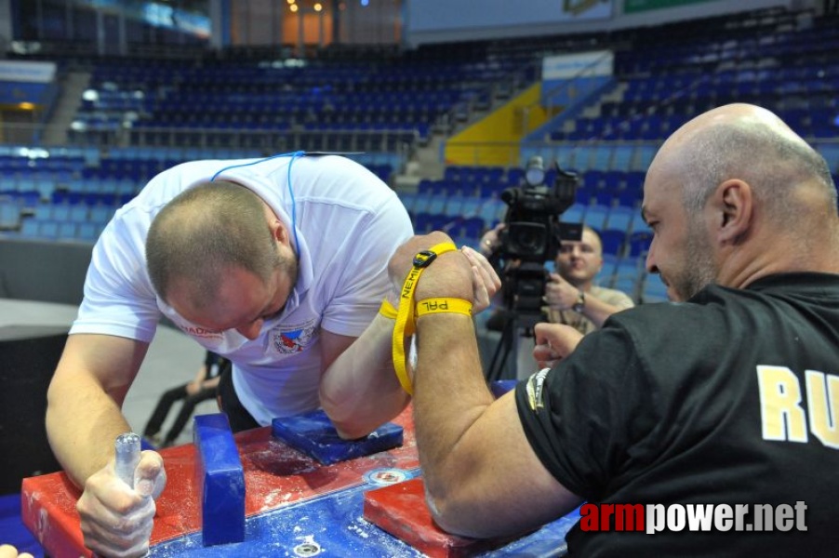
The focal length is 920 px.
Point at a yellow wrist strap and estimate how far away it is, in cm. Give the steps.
Location: (408, 309)
Edges: (403, 389), (432, 245)
Apparent span = sqrt((432 - 403)^2 + (389 - 245)^2) = 147 px
Actual span: about 19.4 cm
Distance from the camera = focal length * actual span / apparent span = 920 * 19.4 / 147 = 121.4 cm
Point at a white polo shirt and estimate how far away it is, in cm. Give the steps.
Location: (318, 295)
Edges: (81, 309), (410, 233)
Apparent span = sqrt((410 - 81)^2 + (309 - 233)^2) = 338 px
Actual span: about 53.3 cm
Distance from the camera = focal length * actual span / apparent span = 920 * 53.3 / 338 = 145.1 cm
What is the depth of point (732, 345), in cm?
95.4
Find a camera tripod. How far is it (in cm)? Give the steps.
Location: (510, 341)
Edges: (490, 381), (524, 312)
Apparent span = sqrt((524 - 490)^2 + (381 - 312)^2) = 77 px
Actual span: about 20.3 cm
Distance from the camera = focal length * actual span / apparent span = 920 * 20.3 / 77 = 242.5 cm
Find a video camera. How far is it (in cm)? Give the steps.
Location: (534, 234)
Edges: (523, 324), (554, 162)
Apparent span = sqrt((554 - 523)^2 + (324 - 162)^2) = 165 px
Actual span: about 40.9 cm
Distance from the camera = focal length * actual span / apparent span = 920 * 40.9 / 165 = 228.0 cm
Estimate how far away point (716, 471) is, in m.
0.94
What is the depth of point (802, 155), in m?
1.07
